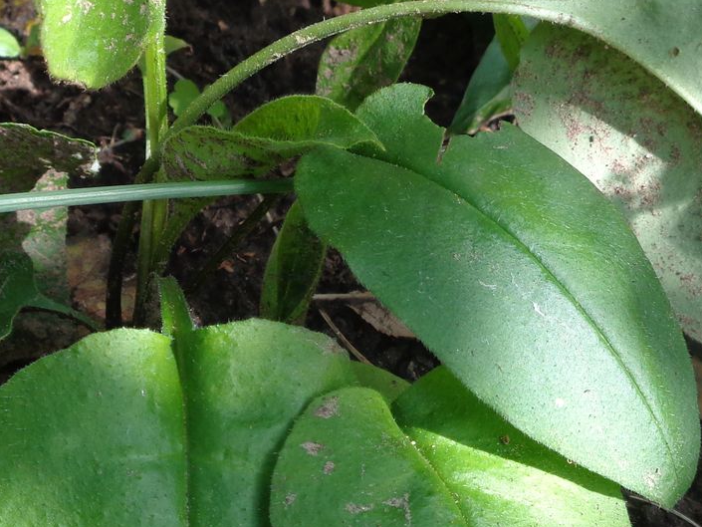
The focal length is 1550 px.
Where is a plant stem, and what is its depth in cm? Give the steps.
Pixel: (375, 19)
Edges: (180, 117), (562, 2)
Span in pixels = √((562 - 180)² + (117 - 2)²) = 399 px
True span ≈ 7.2 cm
Depth = focal length × true span / span in pixels = 1550 × 7.2 / 399 = 28.0 cm
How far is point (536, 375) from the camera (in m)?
0.254
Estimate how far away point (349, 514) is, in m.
0.247
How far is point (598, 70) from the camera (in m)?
0.305
